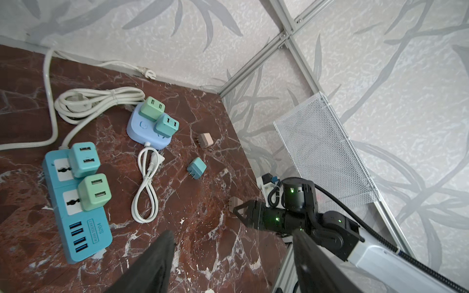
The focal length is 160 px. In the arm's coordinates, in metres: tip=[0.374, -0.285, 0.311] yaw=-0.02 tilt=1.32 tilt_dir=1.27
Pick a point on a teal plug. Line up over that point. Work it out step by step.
Teal plug: pixel (197, 167)
Where the gripper would land: (87, 282)
Error right in the picture ≈ 0.136 m
Error up in the picture ≈ 0.246 m
Picture right, in the arm's axes = (cos(yaw), sin(yaw)) = (cos(-0.02), sin(-0.02)) = (1.000, -0.020)
Picture up, in the arm's axes = (-sin(yaw), cos(yaw)) = (0.020, 1.000)
Move = error right × picture right + error up × picture up = 0.136 × (1.000, -0.020) + 0.246 × (0.020, 1.000) = (0.141, 0.243) m
New position = tip + move = (0.374, -0.285) + (0.141, 0.243) = (0.515, -0.042) m
Distance to move = √(0.141² + 0.243²) = 0.281 m
Lined up already (within 0.02 m)? 0.281 ≥ 0.02, so no
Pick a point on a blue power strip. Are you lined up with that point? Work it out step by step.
Blue power strip: pixel (83, 227)
Where the gripper would land: (87, 282)
Error right in the picture ≈ -0.041 m
Error up in the picture ≈ 0.056 m
Picture right, in the arm's axes = (cos(yaw), sin(yaw)) = (cos(-0.02), sin(-0.02)) = (1.000, -0.020)
Picture up, in the arm's axes = (-sin(yaw), cos(yaw)) = (0.020, 1.000)
Move = error right × picture right + error up × picture up = -0.041 × (1.000, -0.020) + 0.056 × (0.020, 1.000) = (-0.040, 0.057) m
New position = tip + move = (0.374, -0.285) + (-0.040, 0.057) = (0.334, -0.228) m
Distance to move = √((-0.040)² + 0.057²) = 0.070 m
Lined up (within 0.02 m)? 0.070 ≥ 0.02, so no
